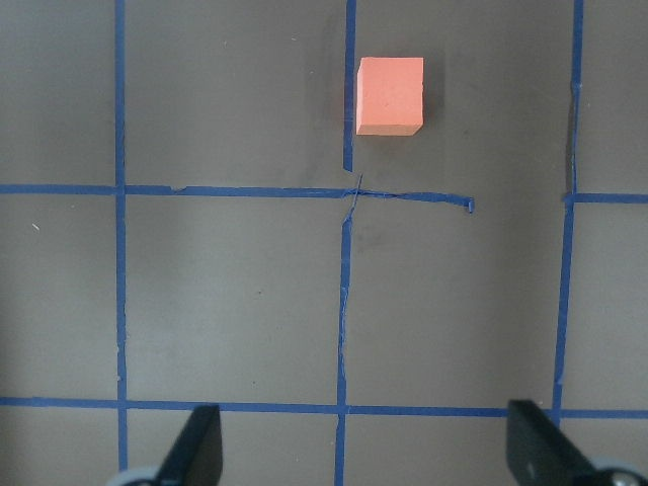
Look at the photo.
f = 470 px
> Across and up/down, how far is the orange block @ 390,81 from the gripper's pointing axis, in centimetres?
right by 4.4, then up by 17.7
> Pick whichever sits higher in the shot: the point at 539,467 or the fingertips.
the fingertips
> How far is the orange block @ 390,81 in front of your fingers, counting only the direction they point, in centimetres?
28.8
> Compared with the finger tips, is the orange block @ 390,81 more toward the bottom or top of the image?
top
